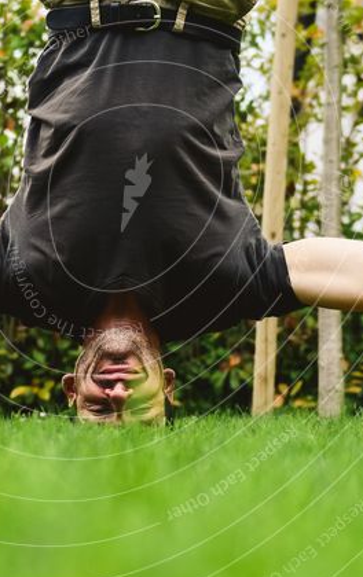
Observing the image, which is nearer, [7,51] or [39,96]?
[39,96]

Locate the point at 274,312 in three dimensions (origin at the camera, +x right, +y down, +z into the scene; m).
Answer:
(0.31, 0.08, 3.74)

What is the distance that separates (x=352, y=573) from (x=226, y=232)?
1.97m

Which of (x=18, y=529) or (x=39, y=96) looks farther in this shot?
(x=39, y=96)

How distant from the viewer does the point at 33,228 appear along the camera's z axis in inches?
139

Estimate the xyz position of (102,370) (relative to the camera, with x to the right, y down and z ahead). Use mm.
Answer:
(-244, 252, 3423)

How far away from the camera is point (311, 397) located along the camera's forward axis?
238 inches

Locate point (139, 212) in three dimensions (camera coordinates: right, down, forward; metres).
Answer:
(-0.13, -0.24, 3.47)

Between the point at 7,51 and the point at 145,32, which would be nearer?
the point at 145,32

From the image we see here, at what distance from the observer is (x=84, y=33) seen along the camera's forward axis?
3.71 metres

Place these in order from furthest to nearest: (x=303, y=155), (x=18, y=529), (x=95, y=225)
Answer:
(x=303, y=155) → (x=95, y=225) → (x=18, y=529)

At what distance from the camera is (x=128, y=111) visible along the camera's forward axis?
347 cm

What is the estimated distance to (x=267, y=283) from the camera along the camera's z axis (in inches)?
143

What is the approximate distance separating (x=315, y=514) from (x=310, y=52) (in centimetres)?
469

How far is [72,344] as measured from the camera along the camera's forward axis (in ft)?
20.2

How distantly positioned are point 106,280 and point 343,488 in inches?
61.2

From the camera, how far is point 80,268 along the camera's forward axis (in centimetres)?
350

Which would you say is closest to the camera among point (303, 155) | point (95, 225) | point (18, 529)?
point (18, 529)

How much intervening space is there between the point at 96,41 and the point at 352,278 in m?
1.16

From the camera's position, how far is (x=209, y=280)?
3.59m

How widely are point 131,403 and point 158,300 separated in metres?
0.35

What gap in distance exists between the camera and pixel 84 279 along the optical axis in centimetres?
351

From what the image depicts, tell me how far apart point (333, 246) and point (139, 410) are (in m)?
0.84
